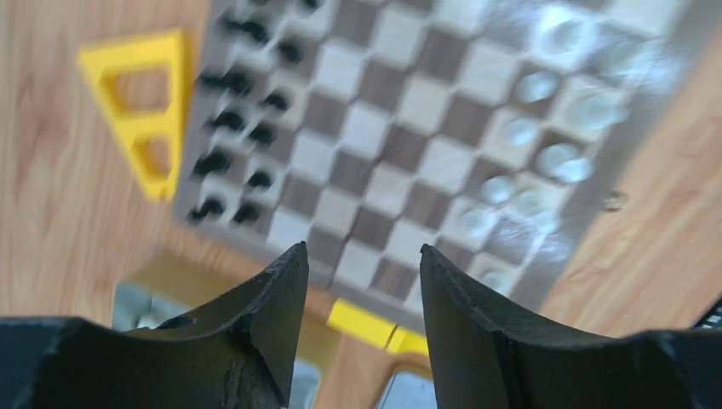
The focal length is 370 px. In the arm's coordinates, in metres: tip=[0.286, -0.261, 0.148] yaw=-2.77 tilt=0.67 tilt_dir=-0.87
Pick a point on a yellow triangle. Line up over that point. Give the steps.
Yellow triangle: pixel (126, 55)
Going straight down, the gripper lands at: (404, 193)
Error right in the picture ≈ -0.217 m
Error up in the picture ≈ 0.092 m
Picture right, in the arm's axes = (cos(yaw), sin(yaw)) = (cos(-2.77), sin(-2.77)) = (-0.932, -0.363)
Picture up, in the arm's axes = (-sin(yaw), cos(yaw)) = (0.363, -0.932)
Move = error right · picture right + error up · picture up = -0.217 · (-0.932, -0.363) + 0.092 · (0.363, -0.932) = (0.236, -0.007) m
Goal = tip + move = (0.286, -0.261) + (0.236, -0.007) = (0.522, -0.268) m
Length of the move = √(0.236² + (-0.007)²) = 0.236 m
Lined up before moving (within 0.02 m)? 0.236 ≥ 0.02, so no
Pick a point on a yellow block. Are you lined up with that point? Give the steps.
Yellow block: pixel (352, 319)
Going straight down, the gripper lands at: (404, 193)
Error right in the picture ≈ -0.037 m
Error up in the picture ≈ -0.106 m
Picture right, in the arm's axes = (cos(yaw), sin(yaw)) = (cos(-2.77), sin(-2.77)) = (-0.932, -0.363)
Picture up, in the arm's axes = (-sin(yaw), cos(yaw)) = (0.363, -0.932)
Move = error right · picture right + error up · picture up = -0.037 · (-0.932, -0.363) + (-0.106) · (0.363, -0.932) = (-0.004, 0.112) m
Goal = tip + move = (0.286, -0.261) + (-0.004, 0.112) = (0.282, -0.149) m
Length of the move = √((-0.004)² + 0.112²) = 0.112 m
Lined up (within 0.02 m)? 0.112 ≥ 0.02, so no
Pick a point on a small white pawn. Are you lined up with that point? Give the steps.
Small white pawn: pixel (563, 165)
Going straight down, the gripper lands at: (404, 193)
Error right in the picture ≈ 0.097 m
Error up in the picture ≈ 0.025 m
Picture right, in the arm's axes = (cos(yaw), sin(yaw)) = (cos(-2.77), sin(-2.77)) = (-0.932, -0.363)
Picture up, in the arm's axes = (-sin(yaw), cos(yaw)) = (0.363, -0.932)
Move = error right · picture right + error up · picture up = 0.097 · (-0.932, -0.363) + 0.025 · (0.363, -0.932) = (-0.081, -0.059) m
Goal = tip + move = (0.286, -0.261) + (-0.081, -0.059) = (0.205, -0.320) m
Length of the move = √((-0.081)² + (-0.059)²) = 0.100 m
Lined up (within 0.02 m)? 0.100 ≥ 0.02, so no
